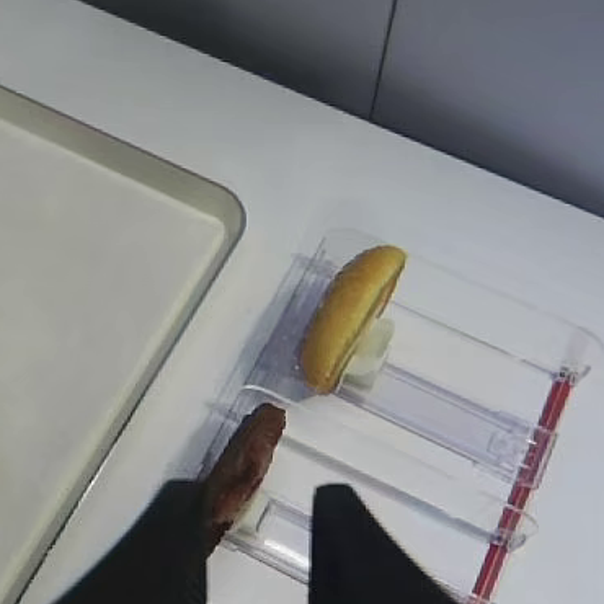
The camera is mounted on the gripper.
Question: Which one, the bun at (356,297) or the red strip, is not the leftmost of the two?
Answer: The red strip.

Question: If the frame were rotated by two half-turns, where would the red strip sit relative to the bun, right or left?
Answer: Right.

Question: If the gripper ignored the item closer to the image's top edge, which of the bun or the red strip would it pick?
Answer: The red strip.

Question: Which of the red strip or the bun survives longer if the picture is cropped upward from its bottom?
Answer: The bun.

